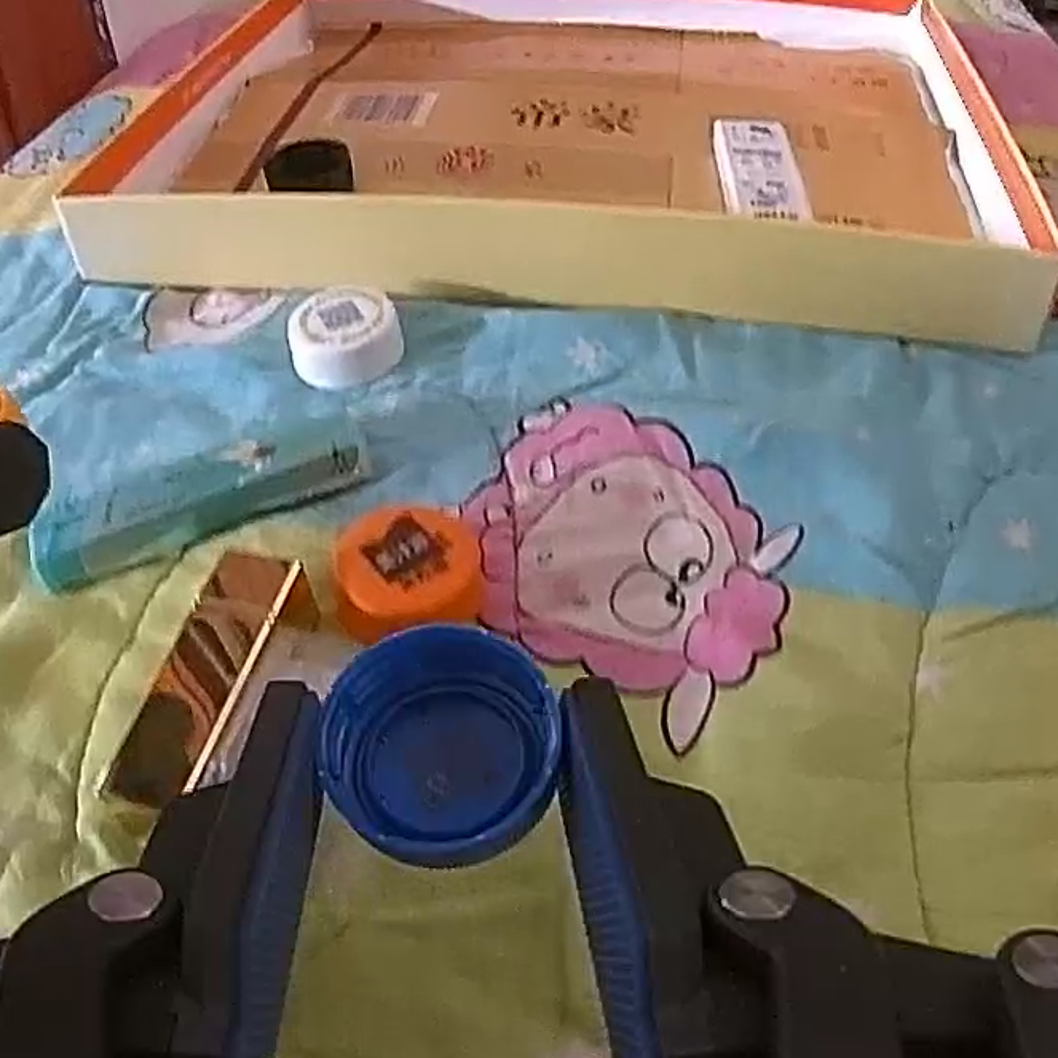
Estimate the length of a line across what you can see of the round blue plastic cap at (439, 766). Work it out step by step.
Actual span ~ 3.1 cm
Edge pixels: (439, 624), (439, 868)
Apparent span = 868 - 624 = 244 px
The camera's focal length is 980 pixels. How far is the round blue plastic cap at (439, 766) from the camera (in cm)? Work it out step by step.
Distance = focal length * actual span / apparent span = 980 * 3.1 / 244 = 12.5 cm
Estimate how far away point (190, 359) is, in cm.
26.9
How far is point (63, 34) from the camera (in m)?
0.441
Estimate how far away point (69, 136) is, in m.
0.404
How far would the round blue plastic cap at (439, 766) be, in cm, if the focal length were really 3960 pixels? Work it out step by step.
Distance = focal length * actual span / apparent span = 3960 * 3.1 / 244 = 50.3 cm
